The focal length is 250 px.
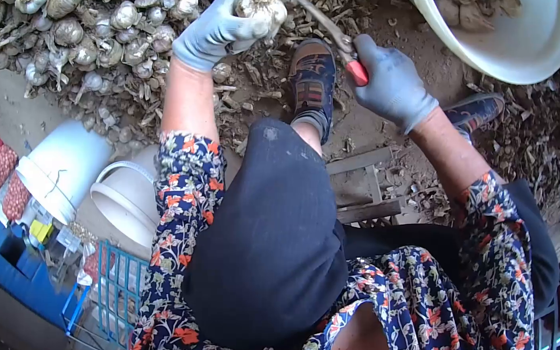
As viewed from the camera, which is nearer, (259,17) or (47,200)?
(259,17)

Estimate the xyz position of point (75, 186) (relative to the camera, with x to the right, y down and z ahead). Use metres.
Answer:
(-0.685, 0.052, 0.613)

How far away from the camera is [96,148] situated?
2.239 feet

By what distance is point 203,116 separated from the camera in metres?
0.296

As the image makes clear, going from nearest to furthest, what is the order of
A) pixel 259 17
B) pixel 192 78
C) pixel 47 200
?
pixel 259 17
pixel 192 78
pixel 47 200

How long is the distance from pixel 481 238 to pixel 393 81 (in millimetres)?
221

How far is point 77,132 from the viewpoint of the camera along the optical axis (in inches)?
24.48

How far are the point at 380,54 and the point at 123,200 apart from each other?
2.238ft

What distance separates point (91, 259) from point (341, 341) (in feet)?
12.316

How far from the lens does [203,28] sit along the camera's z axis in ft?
0.744

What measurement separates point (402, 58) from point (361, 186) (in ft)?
1.571

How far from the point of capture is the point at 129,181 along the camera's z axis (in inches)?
24.50

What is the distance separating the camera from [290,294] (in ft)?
0.482

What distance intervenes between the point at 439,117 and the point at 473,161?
6.8 centimetres

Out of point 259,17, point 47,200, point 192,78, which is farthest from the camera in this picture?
point 47,200

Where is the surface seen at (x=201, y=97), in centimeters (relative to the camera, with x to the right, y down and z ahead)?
(-9.8, -9.8, 28.7)

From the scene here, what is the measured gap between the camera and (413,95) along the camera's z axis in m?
0.243

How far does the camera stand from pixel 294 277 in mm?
154

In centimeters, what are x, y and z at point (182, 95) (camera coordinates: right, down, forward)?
(-11.7, -9.5, 26.9)

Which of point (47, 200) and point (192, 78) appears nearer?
point (192, 78)

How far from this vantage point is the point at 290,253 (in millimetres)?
167

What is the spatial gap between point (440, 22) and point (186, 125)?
1.013ft
